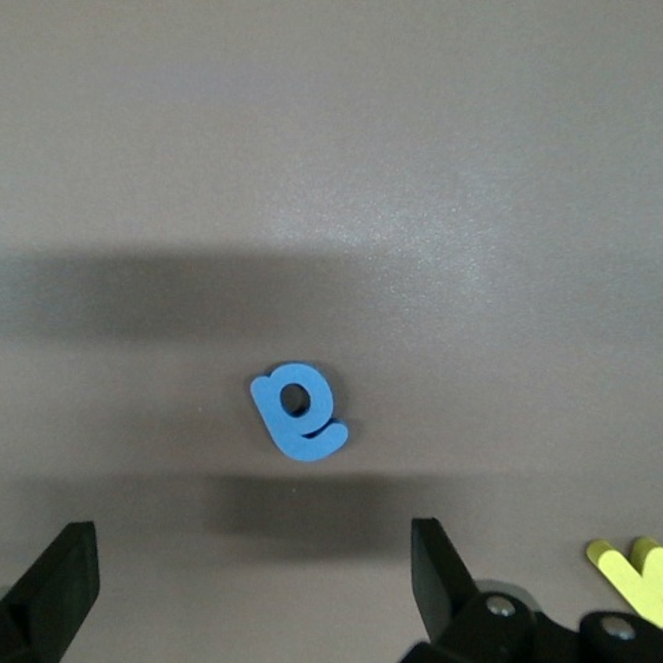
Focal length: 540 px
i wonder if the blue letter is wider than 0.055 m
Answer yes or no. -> No.
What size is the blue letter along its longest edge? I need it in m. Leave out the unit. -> 0.033
